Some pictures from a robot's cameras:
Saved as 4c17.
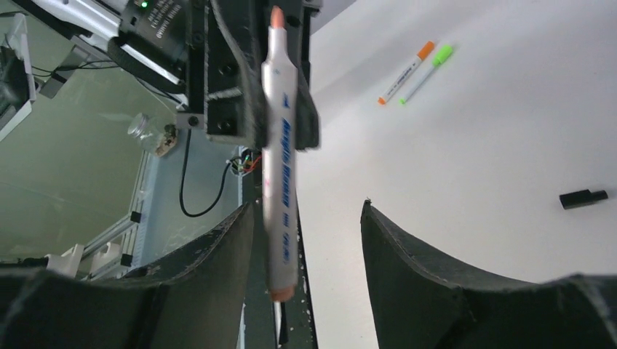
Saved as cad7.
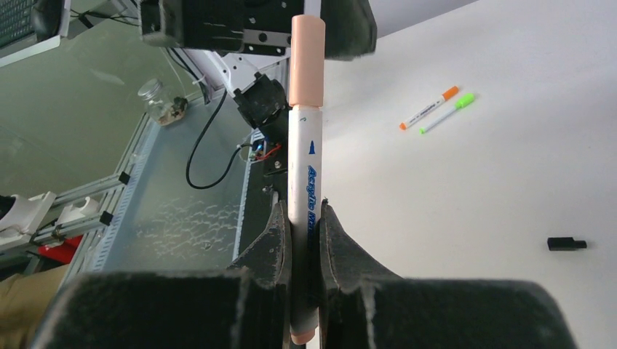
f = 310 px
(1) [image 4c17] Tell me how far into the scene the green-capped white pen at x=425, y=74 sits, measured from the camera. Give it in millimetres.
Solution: 469 millimeters
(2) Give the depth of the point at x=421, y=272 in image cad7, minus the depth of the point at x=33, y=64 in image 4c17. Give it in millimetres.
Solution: -326 millimeters
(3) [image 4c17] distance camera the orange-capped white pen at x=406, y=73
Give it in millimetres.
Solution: 492 millimeters
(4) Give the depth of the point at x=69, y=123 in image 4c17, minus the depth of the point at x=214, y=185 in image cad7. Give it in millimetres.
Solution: 868 millimeters
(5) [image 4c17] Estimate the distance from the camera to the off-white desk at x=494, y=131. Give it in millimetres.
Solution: 375 millimeters
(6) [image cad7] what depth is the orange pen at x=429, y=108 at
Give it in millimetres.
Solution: 549 millimeters
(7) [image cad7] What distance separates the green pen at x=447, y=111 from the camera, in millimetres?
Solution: 530 millimeters
